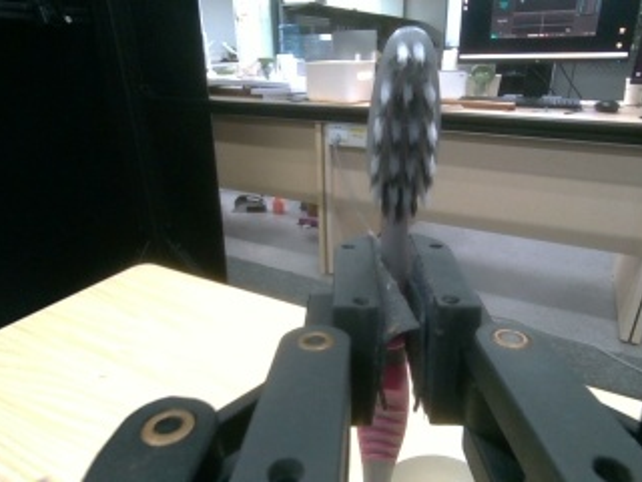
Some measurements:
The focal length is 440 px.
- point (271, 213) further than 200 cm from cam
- yep
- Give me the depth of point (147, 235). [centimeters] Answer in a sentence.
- From the viewpoint of this photo, point (147, 235) is 157.7 cm away.
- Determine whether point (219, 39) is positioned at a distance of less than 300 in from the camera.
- yep
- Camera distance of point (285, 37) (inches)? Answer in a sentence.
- The camera is separated from point (285, 37) by 191.9 in.
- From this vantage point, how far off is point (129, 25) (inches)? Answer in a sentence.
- The camera sees point (129, 25) at a depth of 52.1 in.
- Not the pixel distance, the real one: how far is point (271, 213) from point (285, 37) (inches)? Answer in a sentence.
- Measured point to point, point (271, 213) and point (285, 37) are 120.2 in apart.
